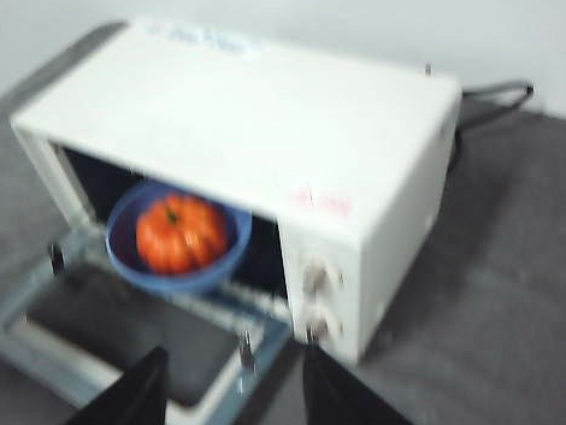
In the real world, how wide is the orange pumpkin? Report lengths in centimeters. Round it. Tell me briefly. The orange pumpkin is approximately 8 cm in width.
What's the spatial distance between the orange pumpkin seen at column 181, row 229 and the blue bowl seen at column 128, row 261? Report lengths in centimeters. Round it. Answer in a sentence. The blue bowl seen at column 128, row 261 lies at a distance from the orange pumpkin seen at column 181, row 229 of about 6 cm.
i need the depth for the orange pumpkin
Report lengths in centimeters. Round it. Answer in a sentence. From the viewpoint of this photo, the orange pumpkin is 47 cm away.
